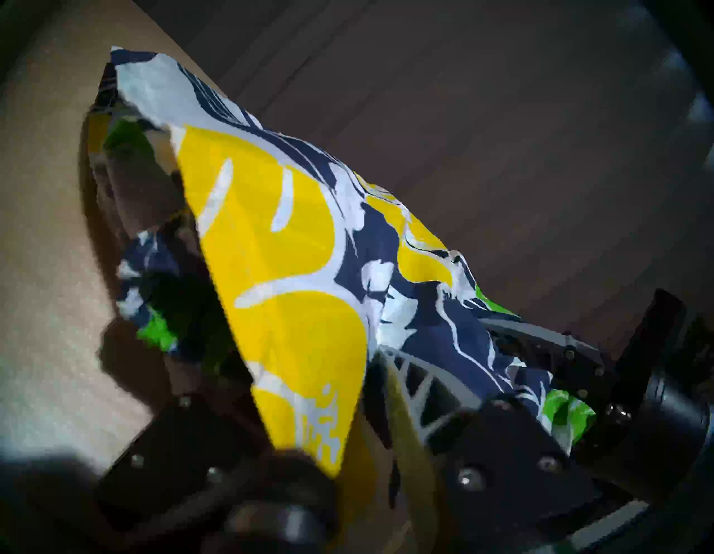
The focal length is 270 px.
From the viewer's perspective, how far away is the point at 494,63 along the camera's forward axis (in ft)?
2.070

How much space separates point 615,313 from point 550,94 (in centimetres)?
83.5

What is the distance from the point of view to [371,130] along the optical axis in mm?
748

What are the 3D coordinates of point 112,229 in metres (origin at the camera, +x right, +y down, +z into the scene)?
(-0.100, -0.019, 0.099)

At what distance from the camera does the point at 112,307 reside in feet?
0.278

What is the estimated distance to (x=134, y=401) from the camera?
2.95 inches

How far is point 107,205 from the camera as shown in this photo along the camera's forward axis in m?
0.098

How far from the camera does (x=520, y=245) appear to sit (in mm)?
812

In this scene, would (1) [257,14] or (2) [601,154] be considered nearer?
(1) [257,14]

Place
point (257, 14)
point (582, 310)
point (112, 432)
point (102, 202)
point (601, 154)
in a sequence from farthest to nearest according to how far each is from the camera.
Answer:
point (582, 310) > point (601, 154) > point (257, 14) > point (102, 202) > point (112, 432)

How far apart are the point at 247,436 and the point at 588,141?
103.2cm

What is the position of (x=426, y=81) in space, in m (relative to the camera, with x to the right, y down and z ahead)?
(0.202, -0.526, 0.676)

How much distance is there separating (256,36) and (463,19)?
1.852 ft

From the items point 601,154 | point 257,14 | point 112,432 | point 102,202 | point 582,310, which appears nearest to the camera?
point 112,432

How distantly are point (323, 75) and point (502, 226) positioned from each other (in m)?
0.679

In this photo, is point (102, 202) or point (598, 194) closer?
point (102, 202)

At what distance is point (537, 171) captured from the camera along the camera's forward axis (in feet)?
2.378

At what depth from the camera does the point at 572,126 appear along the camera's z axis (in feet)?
2.158

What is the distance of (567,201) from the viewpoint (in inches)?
28.98

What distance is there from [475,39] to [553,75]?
0.801 feet

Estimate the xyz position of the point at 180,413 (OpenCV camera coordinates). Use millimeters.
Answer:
(-46, 37, 66)

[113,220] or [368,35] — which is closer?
[113,220]

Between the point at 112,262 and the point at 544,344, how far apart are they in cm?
21.4
